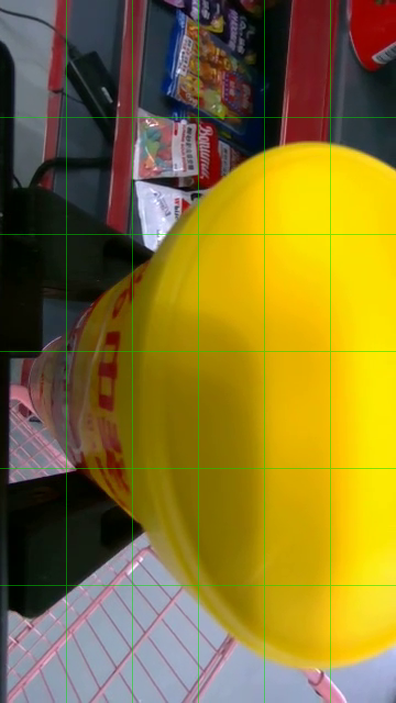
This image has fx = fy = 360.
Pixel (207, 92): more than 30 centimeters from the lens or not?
Yep
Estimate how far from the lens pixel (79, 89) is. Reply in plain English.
Depth: 97.8 centimeters.
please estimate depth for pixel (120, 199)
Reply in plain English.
About 65.8 centimeters from the camera.
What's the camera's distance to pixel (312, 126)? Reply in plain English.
I'd say 30.5 centimeters.
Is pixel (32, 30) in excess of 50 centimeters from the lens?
Yep
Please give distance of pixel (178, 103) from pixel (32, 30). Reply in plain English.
Around 65.2 centimeters, point to point.
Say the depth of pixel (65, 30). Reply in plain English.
It's about 95.3 centimeters away.
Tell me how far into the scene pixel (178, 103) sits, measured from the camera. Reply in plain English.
Somewhere near 68.4 centimeters.
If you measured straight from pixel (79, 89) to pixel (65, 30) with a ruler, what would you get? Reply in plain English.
Best guess: 13.9 centimeters.
